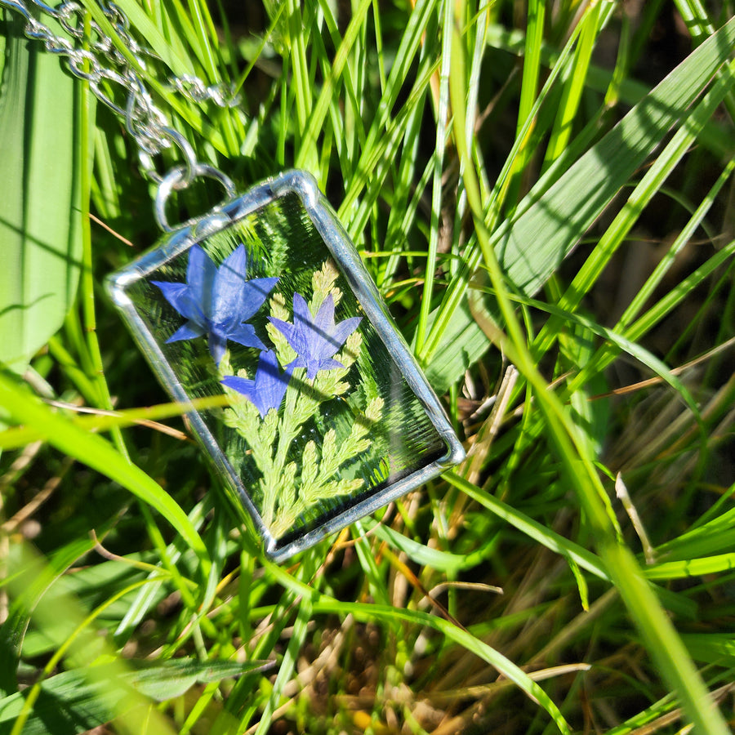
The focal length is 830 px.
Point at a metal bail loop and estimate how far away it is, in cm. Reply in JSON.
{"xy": [183, 183], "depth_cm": 9.5}
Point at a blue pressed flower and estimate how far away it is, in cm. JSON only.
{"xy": [218, 300], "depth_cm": 8.9}
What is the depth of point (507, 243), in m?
0.092
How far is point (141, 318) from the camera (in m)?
0.090
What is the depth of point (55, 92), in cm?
9.5
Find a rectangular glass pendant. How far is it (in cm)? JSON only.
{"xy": [287, 364], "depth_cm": 9.1}
